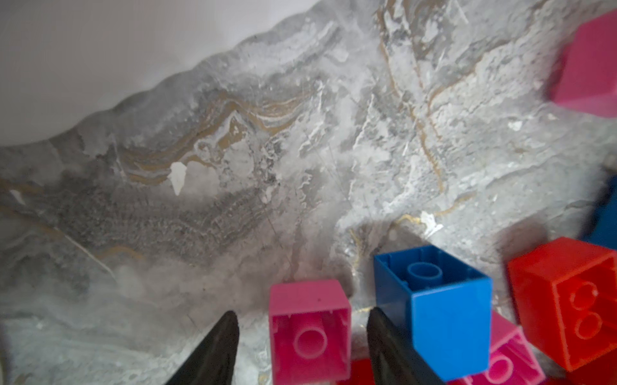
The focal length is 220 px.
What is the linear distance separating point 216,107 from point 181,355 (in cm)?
11.0

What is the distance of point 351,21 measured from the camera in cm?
8.8

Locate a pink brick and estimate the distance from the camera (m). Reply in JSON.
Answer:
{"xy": [310, 327], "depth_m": 0.084}

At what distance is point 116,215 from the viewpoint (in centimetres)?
9.1

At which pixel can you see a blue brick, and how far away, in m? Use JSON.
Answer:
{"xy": [434, 299], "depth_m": 0.078}

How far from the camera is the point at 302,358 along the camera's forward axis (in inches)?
3.49

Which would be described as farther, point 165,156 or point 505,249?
point 505,249

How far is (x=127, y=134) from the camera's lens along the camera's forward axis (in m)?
0.086

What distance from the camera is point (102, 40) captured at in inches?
2.99

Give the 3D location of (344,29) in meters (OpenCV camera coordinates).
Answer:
(0.018, -0.065, 0.089)

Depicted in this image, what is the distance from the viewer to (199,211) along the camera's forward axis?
3.72 inches

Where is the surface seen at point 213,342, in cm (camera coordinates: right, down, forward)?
(-3.0, 4.6, 7.5)

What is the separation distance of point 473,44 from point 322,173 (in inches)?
3.34

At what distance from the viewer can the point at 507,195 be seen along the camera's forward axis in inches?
4.29

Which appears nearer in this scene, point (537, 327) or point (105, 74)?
point (105, 74)

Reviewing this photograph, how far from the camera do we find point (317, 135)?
94 mm

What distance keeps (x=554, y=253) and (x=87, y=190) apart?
212 mm

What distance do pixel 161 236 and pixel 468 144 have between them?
0.146m
